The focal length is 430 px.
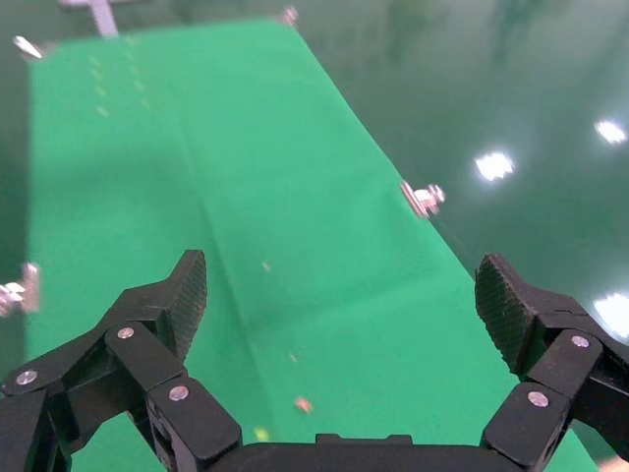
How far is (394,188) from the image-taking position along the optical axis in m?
0.664

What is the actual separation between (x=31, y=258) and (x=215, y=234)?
25.4 cm

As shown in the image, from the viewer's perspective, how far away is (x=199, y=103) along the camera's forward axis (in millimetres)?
802

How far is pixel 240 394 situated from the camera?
48.1cm

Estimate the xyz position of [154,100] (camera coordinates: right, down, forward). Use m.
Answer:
(-0.302, -0.255, 0.811)

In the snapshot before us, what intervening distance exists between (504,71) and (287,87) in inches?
17.61

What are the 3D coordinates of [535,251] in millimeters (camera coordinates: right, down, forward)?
(318, 22, 613)

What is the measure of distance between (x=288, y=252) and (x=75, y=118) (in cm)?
49.6

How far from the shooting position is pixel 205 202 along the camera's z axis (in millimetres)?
655

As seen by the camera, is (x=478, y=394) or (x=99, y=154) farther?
(x=99, y=154)

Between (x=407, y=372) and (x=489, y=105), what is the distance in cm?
56.4

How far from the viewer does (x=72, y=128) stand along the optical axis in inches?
29.88

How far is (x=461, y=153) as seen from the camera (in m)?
0.733

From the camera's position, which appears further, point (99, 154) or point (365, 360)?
point (99, 154)

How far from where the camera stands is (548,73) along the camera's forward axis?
0.866 m

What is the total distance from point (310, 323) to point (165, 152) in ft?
1.308

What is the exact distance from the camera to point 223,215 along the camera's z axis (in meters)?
0.639

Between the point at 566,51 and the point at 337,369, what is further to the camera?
the point at 566,51

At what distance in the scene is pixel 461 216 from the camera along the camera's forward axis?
2.149 feet

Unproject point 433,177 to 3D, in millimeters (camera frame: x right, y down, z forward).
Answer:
(195, -95, 700)

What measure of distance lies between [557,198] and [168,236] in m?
0.603
